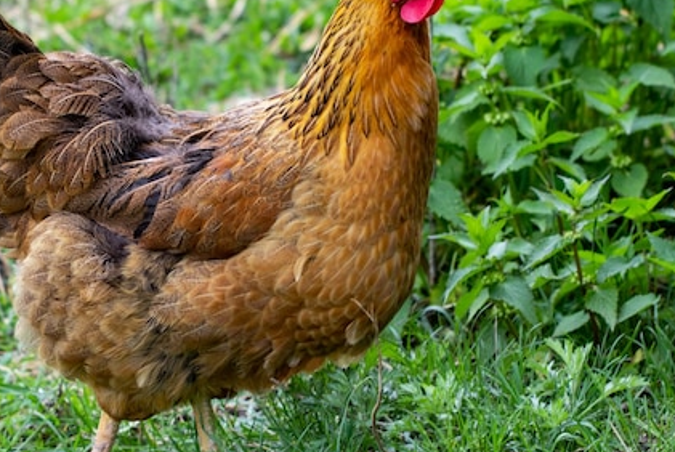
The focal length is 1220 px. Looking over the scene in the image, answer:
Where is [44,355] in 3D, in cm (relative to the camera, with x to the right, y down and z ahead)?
(-102, 45, 425)

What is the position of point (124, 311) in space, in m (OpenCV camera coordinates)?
(-0.70, 0.28, 4.03)

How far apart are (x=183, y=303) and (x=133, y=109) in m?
0.85

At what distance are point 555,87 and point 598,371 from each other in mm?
1333

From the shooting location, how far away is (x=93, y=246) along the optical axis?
13.5ft

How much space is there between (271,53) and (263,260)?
3.56 m

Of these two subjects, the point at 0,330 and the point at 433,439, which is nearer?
the point at 433,439

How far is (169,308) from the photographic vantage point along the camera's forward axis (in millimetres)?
3975

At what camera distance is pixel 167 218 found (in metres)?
4.04

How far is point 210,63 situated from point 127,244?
325 cm

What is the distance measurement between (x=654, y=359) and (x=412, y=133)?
1.21 metres

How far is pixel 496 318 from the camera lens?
4.55 meters

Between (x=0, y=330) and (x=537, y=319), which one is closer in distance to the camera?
(x=537, y=319)

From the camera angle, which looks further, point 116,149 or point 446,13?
point 446,13

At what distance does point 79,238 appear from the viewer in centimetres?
414

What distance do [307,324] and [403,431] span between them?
505mm

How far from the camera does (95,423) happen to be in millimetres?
4650

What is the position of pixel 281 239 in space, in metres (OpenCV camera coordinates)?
(-0.18, 0.04, 3.91)

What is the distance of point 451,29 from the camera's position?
5.01m

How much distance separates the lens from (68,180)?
4.22 m

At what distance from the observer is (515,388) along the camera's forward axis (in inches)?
163
